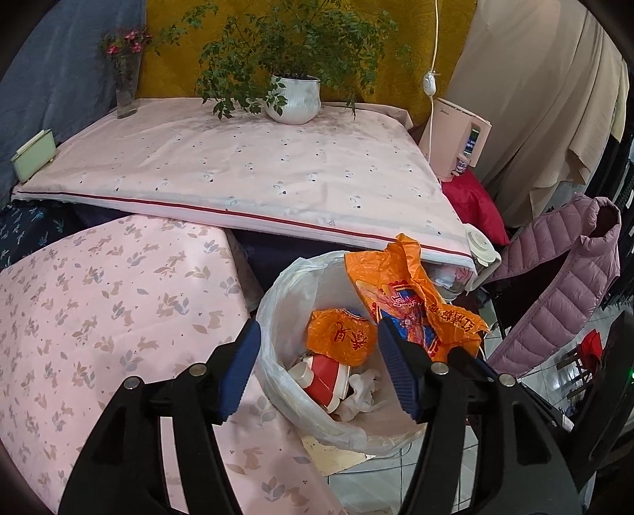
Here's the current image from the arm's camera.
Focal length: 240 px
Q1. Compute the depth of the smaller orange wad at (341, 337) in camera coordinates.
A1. About 0.397 m.

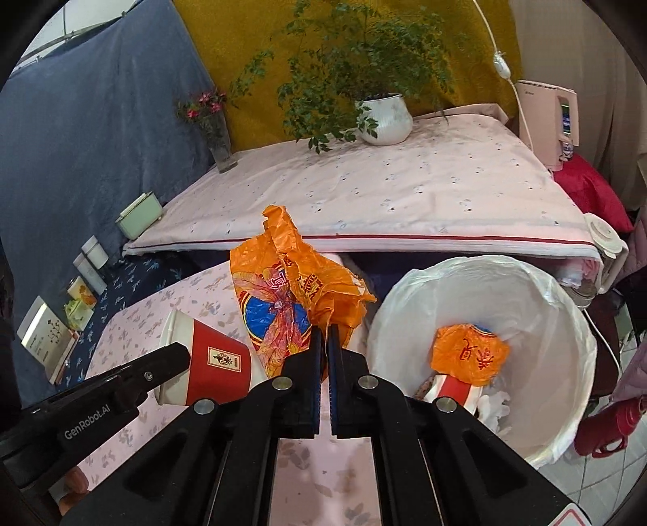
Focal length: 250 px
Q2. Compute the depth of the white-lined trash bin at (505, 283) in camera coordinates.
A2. About 0.262 m.

